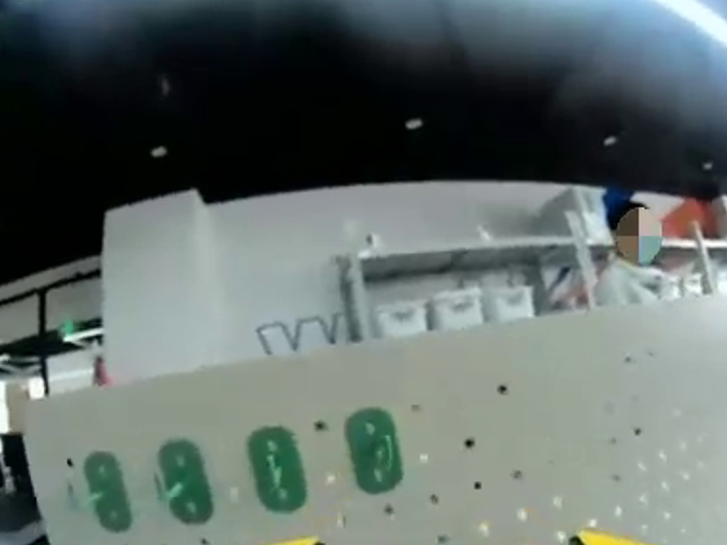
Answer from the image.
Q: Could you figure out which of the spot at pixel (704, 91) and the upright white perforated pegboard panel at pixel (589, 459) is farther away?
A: the spot at pixel (704, 91)
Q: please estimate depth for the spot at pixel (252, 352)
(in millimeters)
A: approx. 2579 mm
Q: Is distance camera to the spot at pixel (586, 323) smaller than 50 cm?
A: yes
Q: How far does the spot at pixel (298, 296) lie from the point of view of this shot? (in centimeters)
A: approx. 271.5 cm
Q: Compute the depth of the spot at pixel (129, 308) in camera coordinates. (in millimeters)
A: approx. 2370 mm
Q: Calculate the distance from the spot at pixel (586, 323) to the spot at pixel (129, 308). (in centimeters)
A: approx. 273.2 cm
